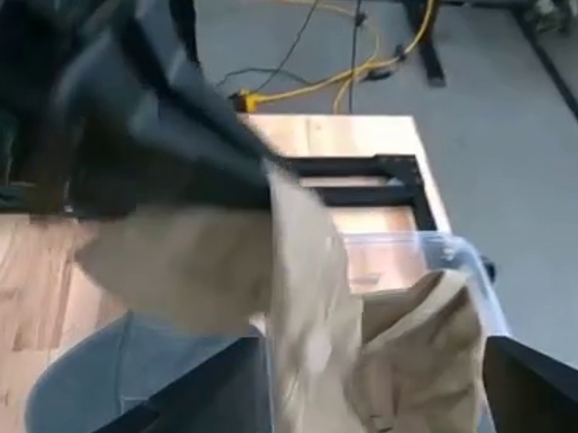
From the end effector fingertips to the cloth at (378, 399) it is 37.5 centimeters.
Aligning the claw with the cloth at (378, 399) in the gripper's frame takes 3.1 centimeters to the right and 22.1 centimeters down.
